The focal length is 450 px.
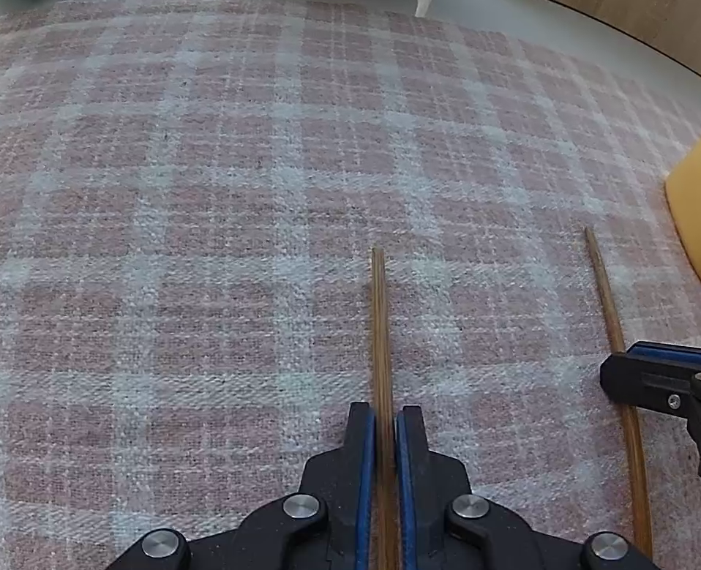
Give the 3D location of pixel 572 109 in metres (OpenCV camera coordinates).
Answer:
(0.134, -0.110, 0.238)

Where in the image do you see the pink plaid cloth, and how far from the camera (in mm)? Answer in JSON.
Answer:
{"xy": [158, 207], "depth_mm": 145}

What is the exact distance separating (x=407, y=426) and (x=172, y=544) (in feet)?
0.205

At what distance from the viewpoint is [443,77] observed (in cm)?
21.8

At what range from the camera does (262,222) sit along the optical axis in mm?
151

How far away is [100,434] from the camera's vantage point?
10.8cm

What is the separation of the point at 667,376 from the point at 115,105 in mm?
237

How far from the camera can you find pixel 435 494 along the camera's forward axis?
0.081m

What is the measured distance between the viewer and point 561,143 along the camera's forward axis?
0.708 feet

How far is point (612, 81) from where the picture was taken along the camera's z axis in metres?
0.281

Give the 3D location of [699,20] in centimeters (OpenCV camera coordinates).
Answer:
(40.6, -32.5, 34.5)

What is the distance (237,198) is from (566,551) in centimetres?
14.2

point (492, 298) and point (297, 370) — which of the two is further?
point (492, 298)

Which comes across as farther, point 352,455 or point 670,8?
point 670,8

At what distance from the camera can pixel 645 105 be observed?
0.281 metres

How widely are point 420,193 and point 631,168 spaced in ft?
0.506

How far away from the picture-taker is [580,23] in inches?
13.46

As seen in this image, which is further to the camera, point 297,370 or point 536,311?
point 536,311
